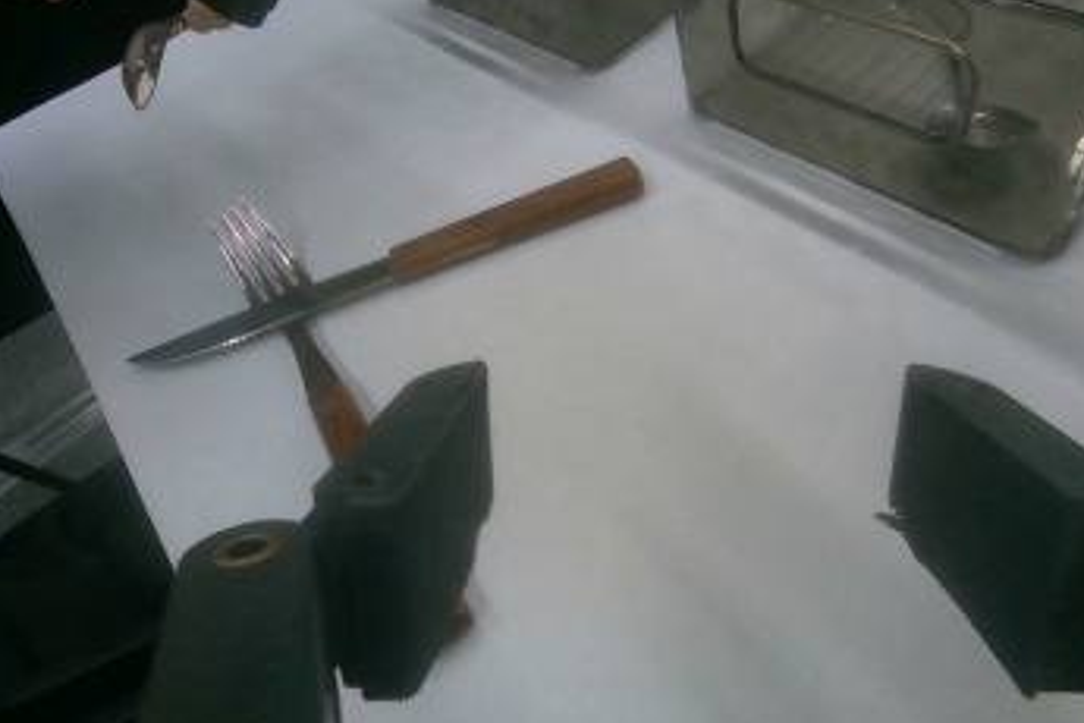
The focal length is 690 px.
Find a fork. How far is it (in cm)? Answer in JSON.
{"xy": [268, 271], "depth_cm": 27.1}
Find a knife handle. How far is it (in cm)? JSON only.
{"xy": [604, 187], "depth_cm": 25.0}
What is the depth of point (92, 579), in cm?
26.7
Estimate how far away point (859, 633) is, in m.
0.16
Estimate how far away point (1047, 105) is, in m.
0.17
